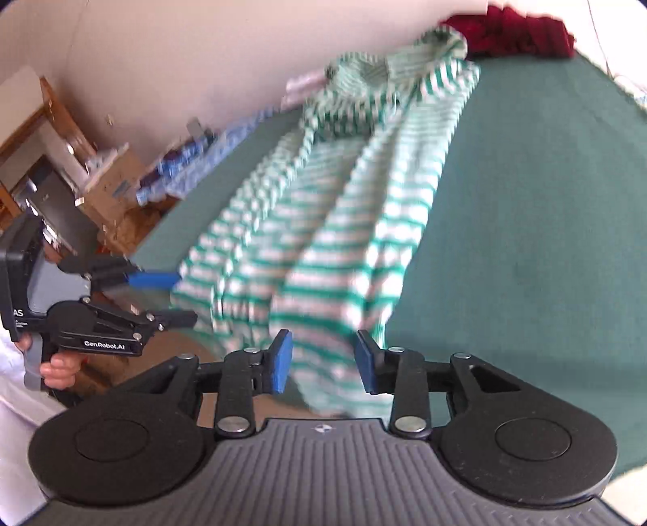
distance camera to the spot at pixel x=68, y=207: 2.680 meters.
nearer the camera, the spot at pixel x=294, y=334 or the spot at pixel x=269, y=239: The spot at pixel x=294, y=334.
the spot at pixel x=571, y=250 camera range: 0.135 meters.
